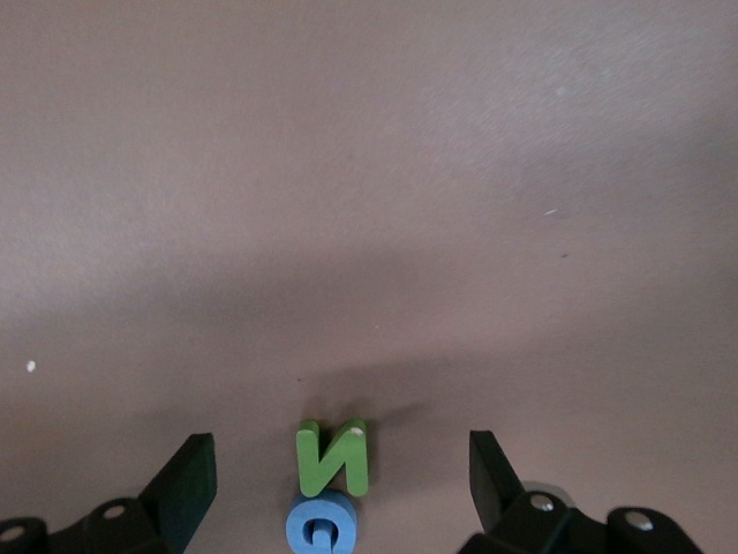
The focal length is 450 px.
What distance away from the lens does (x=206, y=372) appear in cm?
19.3

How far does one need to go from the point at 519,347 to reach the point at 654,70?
118 mm

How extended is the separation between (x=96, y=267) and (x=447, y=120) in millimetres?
158

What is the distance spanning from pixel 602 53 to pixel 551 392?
0.445ft

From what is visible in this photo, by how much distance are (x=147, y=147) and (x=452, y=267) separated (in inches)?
5.24

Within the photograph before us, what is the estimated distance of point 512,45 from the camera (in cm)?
16.8

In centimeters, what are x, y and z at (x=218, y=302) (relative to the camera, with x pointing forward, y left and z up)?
(18.8, 6.5, -1.0)

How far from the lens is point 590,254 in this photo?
17.9cm

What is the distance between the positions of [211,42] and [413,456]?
19.0cm

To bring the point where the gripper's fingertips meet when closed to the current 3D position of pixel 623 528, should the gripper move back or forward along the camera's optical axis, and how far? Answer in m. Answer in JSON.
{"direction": "back", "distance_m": 0.070}

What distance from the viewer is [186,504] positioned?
0.125 meters

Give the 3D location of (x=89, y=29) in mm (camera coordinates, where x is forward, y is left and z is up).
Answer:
(174, 111, 98)

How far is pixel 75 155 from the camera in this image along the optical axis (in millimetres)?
181

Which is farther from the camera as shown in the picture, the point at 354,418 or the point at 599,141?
the point at 354,418

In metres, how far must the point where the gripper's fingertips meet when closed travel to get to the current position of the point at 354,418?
0.029

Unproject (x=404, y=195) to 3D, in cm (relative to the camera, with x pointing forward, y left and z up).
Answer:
(17.8, -1.3, 3.3)

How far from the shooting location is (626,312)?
18.2 centimetres

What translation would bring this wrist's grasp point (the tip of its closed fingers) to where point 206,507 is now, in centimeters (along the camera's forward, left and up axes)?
(-2.2, 4.2, -1.3)

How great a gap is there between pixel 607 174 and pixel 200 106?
16.3cm

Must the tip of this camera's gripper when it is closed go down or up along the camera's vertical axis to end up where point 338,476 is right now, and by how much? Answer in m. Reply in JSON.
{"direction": "down", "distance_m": 0.028}

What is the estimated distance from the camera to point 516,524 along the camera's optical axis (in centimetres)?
9.7

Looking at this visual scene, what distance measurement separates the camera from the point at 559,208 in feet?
0.579

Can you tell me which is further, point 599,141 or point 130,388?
point 130,388

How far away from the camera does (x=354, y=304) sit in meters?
0.186

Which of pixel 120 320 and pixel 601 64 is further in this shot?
pixel 120 320
